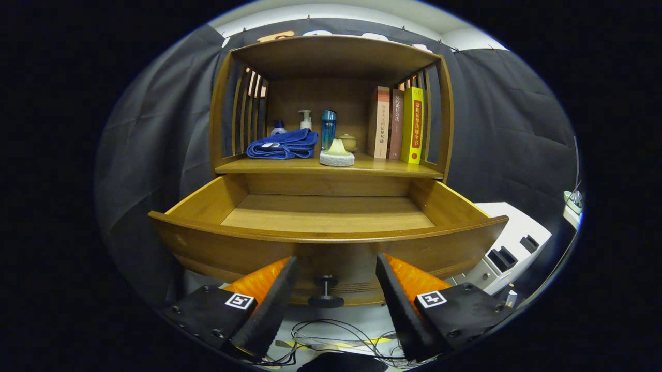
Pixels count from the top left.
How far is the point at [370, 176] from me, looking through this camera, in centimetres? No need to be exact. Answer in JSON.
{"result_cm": 50}

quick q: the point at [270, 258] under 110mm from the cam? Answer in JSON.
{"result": false}

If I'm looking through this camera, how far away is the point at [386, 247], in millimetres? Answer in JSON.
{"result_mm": 136}

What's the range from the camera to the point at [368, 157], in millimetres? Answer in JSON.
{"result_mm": 529}

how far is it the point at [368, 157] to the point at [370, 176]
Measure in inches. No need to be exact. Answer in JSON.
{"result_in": 3}

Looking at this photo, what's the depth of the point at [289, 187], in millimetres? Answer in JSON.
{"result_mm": 506}

